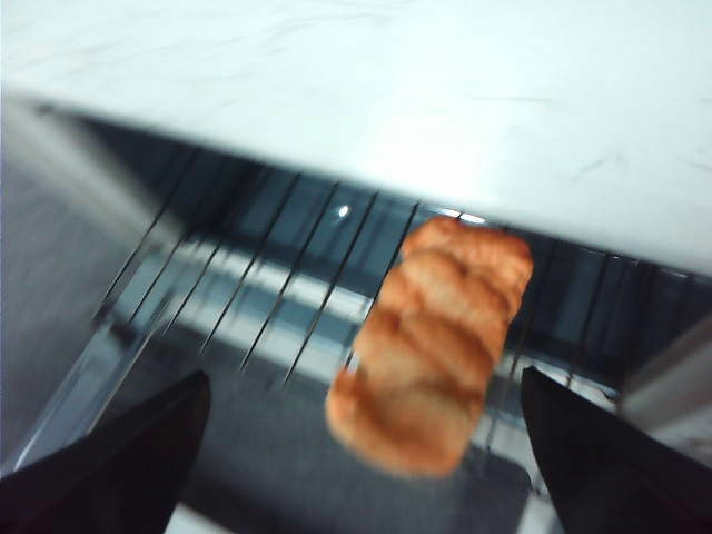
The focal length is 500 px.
**Looking at the picture, what's the actual width of the bun, in cm? Digits only.**
5.1

**I'd like the real length of the bun, please. Answer in cm. Digits only.**
9.5

**What's the z-distance of the bun from the camera, in cm? Digits only.**
17.9

